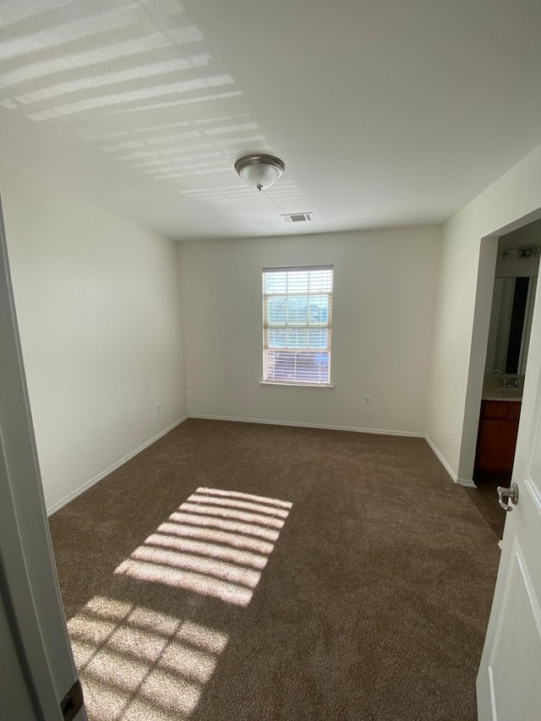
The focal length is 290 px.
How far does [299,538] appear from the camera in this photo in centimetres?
209

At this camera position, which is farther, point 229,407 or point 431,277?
point 229,407

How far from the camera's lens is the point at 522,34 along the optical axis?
100cm

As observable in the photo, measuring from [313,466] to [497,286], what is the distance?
2.64m

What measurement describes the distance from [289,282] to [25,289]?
8.78 ft

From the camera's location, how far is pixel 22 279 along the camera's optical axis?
2.09 meters

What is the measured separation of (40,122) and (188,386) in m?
3.33

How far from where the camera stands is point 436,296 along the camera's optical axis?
3.39 m

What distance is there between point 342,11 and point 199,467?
321 centimetres

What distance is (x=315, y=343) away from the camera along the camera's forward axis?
3.88 metres

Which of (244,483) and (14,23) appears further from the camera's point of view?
(244,483)

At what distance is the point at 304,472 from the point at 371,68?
2879 mm

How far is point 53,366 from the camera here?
2.34 m

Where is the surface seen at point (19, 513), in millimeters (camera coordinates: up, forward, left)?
(-234, 449, 384)

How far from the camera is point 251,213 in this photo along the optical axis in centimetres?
285

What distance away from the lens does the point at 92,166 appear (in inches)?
76.3

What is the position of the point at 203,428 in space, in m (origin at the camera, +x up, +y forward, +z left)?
(-0.94, 4.07, 0.93)

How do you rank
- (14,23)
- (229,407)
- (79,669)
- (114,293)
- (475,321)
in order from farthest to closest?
(229,407)
(114,293)
(475,321)
(79,669)
(14,23)

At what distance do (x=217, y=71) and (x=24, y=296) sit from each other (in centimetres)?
194

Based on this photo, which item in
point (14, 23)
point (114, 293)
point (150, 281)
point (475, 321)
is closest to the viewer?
point (14, 23)

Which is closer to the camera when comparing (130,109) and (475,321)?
(130,109)

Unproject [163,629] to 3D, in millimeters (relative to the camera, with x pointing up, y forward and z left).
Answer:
(-1363, 1491, 542)

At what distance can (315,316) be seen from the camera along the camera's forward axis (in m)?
3.81
